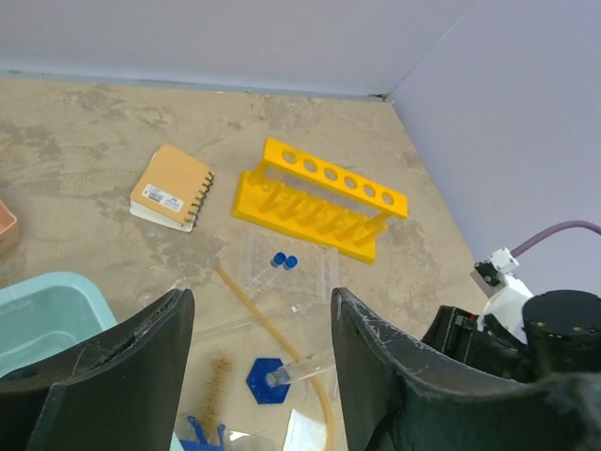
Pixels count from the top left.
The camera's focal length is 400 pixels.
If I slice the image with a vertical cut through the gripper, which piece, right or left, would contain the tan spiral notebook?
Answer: left
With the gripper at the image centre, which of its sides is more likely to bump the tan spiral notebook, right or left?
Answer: left
